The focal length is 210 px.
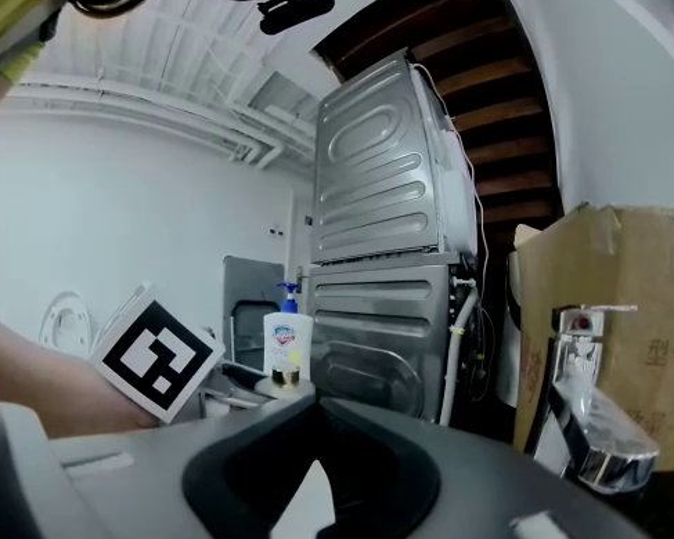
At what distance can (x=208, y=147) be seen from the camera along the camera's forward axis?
179.4 cm

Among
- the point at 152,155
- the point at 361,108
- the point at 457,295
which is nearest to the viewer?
the point at 457,295

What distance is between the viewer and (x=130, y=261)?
1.243m

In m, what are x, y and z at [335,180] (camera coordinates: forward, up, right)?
(0.761, 0.332, -0.002)

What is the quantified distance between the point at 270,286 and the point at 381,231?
162.7cm

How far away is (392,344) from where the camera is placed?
0.534 meters

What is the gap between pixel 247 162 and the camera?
6.769ft

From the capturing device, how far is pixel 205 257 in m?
1.713

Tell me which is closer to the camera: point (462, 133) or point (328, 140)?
point (328, 140)

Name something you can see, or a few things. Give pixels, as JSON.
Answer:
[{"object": "faucet", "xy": [580, 389]}]

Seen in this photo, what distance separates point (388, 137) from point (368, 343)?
0.647 metres

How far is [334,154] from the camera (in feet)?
2.572

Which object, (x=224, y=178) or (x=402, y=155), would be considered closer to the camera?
(x=402, y=155)

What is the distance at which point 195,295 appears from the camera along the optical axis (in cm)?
160.3

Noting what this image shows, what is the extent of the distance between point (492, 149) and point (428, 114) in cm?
114.9

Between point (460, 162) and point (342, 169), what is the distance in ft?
1.331

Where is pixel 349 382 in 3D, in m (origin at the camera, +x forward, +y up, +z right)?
(0.603, -0.354, 0.044)

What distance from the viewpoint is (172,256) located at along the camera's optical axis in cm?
149.7
